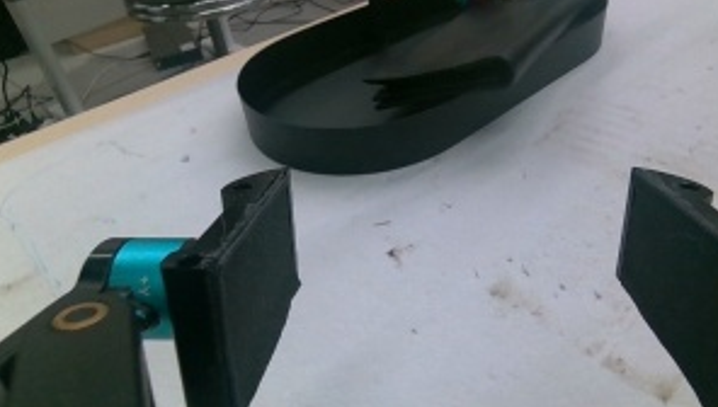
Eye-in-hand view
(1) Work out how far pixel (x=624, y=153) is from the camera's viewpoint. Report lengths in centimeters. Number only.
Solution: 27.2
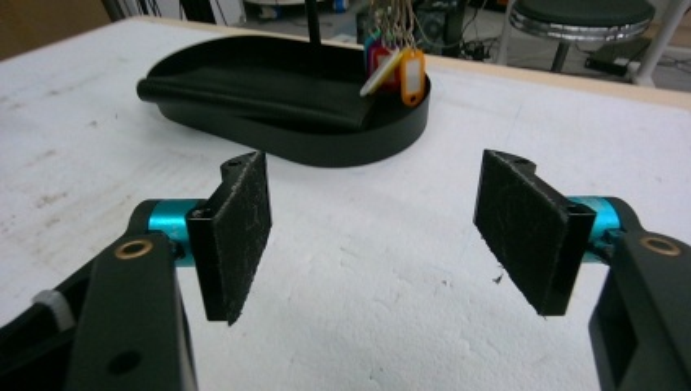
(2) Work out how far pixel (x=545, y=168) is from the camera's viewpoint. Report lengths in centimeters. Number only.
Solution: 25.3
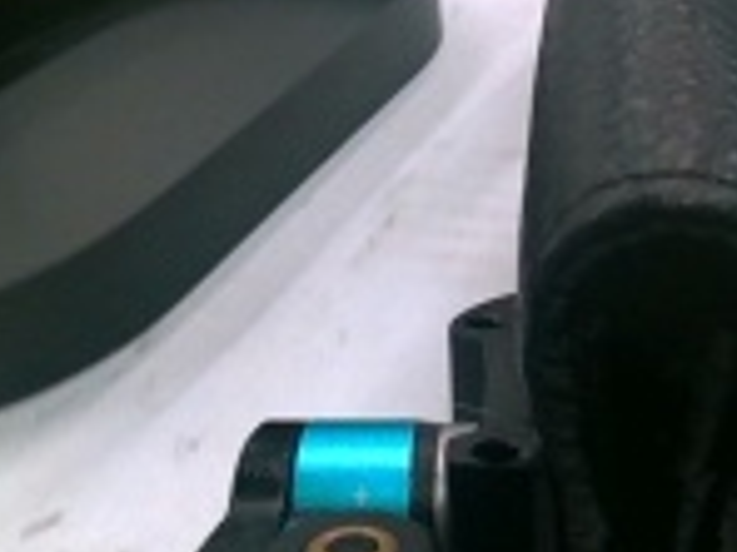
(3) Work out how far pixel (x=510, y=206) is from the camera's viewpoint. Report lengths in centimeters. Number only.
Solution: 30.7
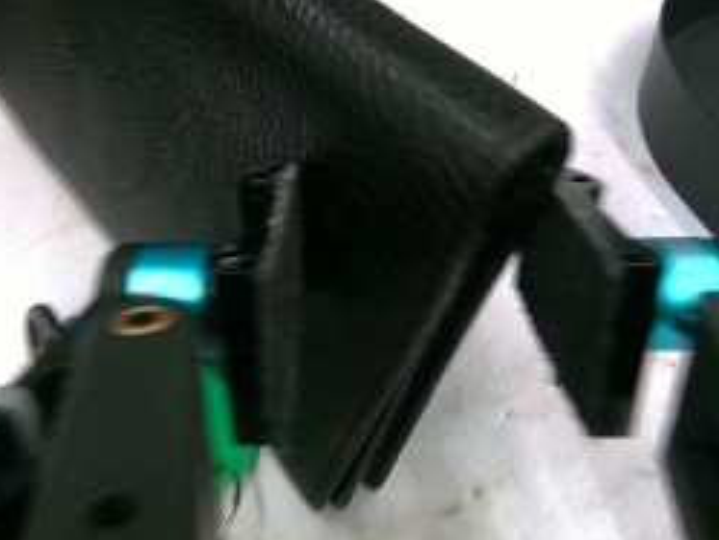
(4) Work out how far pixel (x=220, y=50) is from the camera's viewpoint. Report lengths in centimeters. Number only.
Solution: 10.4
